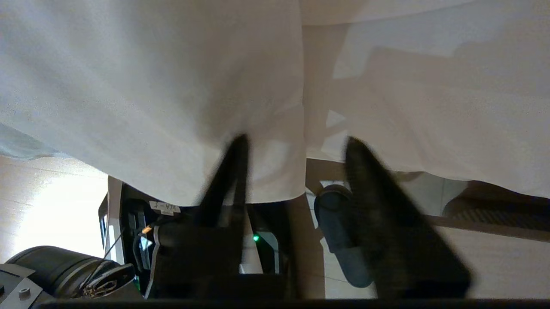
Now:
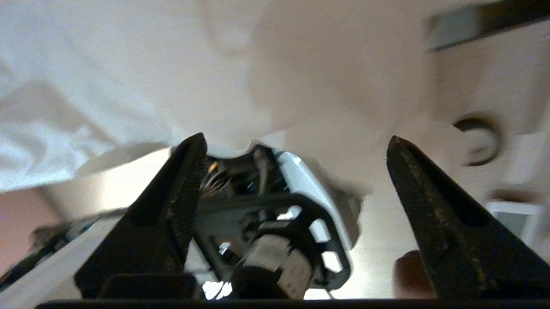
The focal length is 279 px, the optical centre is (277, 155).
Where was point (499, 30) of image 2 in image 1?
[536, 232]
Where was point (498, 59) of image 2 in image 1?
[526, 270]
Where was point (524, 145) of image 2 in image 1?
out of view
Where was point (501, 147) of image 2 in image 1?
out of view
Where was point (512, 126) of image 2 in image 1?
out of view
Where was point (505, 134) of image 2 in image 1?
out of view
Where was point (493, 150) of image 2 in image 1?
out of view
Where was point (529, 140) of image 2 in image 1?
out of view
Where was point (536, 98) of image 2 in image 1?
out of view
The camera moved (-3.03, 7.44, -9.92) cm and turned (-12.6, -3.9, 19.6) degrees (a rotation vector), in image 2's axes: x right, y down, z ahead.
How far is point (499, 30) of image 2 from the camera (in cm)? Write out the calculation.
Match in image 1: (536, 232)
Lens distortion: small
With the camera's turn undone = (536, 232) rotated by (12.6, 3.9, -19.6) degrees = (574, 73)
Parallax in x = 574 − 499 = 75 px
Pixels from centre = 574 − 277 = 297 px
Depth = (focal length × move right − pixels from centre × move ahead) ÷ parallax = (279 × (-3.03) − 297 × (-9.92)) ÷ 75 = (-845.37 − (-2946.24)) ÷ 75 = 2100.87 ÷ 75 = 28.0 cm
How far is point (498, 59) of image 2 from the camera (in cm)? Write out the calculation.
Match in image 1: (526, 270)
Lens distortion: small
With the camera's turn undone = (526, 270) rotated by (12.6, 3.9, -19.6) degrees = (568, 115)
Parallax in x = 568 − 498 = 70 px
Pixels from centre = 568 − 277 = 291 px
Depth = (focal length × move right − pixels from centre × move ahead) ÷ parallax = (279 × (-3.03) − 291 × (-9.92)) ÷ 70 = (-845.37 − (-2886.72)) ÷ 70 = 2041.35 ÷ 70 = 29.2 cm
